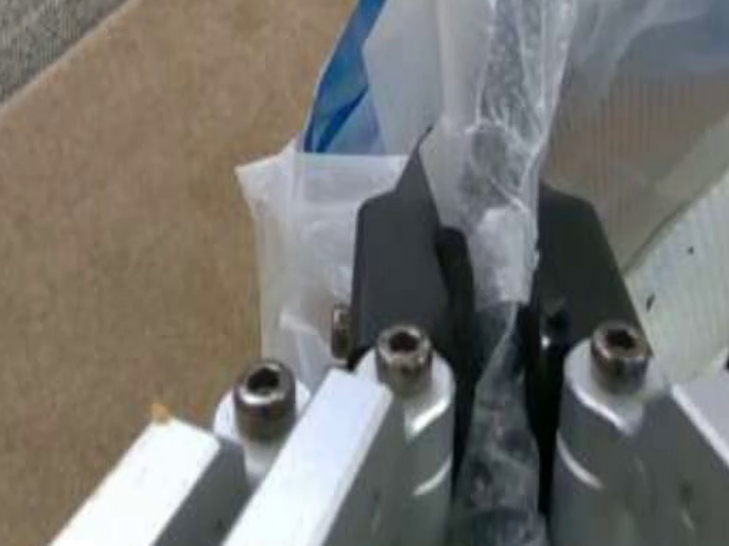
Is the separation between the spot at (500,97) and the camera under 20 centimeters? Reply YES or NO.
YES
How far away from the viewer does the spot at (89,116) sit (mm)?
551
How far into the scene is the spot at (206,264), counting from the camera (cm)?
53.1
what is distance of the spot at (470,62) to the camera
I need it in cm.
11.8
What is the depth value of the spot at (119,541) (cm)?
7.5
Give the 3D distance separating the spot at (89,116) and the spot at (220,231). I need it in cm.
12.6
